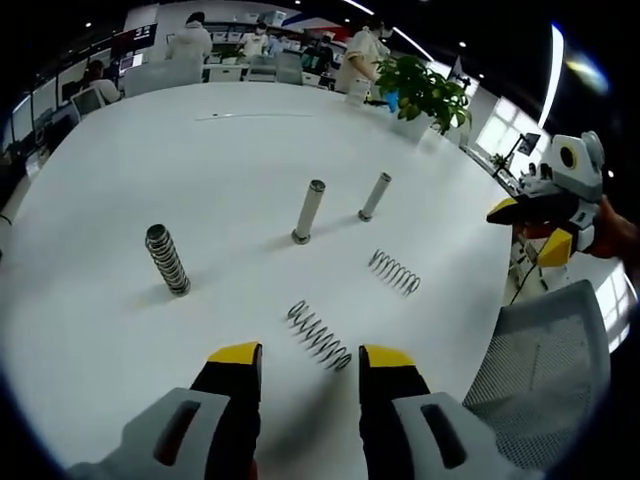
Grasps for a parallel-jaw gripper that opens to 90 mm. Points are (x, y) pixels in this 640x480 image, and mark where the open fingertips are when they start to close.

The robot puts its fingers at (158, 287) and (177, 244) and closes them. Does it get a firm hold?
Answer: Yes

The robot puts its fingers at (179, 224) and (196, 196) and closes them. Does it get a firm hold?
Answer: No

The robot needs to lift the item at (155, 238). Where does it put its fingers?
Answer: [[144, 279], [194, 251]]

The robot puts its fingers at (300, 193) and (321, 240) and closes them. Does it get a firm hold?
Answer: Yes

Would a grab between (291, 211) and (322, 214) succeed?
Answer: Yes

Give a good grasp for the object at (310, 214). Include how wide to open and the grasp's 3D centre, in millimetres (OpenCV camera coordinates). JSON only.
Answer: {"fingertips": [[279, 199], [338, 232]], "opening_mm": 56, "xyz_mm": [-5, -27, 167]}

